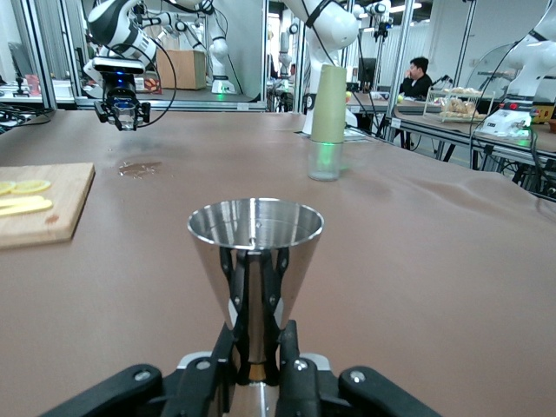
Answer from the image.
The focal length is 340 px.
Q: How far off is point (x=232, y=97) from whoever took this picture?
A: 265.5cm
Q: Between point (x=258, y=162) and point (x=450, y=285), which is nearer the lens?
A: Point (x=450, y=285)
Q: Out of point (x=120, y=198) and point (x=216, y=64), which one is the farther away?
A: Point (x=216, y=64)
Q: From this vantage point, how far off is point (x=352, y=29)?
A: 103.9cm
Q: what depth is point (x=420, y=209) at
A: 60.5cm
